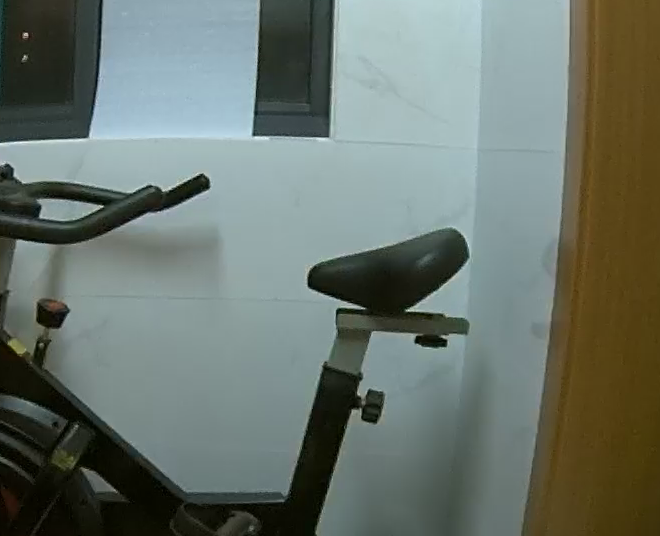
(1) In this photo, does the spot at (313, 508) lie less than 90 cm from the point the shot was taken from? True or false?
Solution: False.
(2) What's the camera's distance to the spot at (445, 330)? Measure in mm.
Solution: About 1119 mm.
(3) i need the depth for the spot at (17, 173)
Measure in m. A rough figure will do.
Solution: About 1.37 m.
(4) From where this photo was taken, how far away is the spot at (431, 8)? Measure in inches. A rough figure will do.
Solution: About 52 in.
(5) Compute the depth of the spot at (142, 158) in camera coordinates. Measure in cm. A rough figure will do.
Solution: About 137 cm.
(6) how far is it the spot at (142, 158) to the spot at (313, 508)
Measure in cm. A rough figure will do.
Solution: About 71 cm.
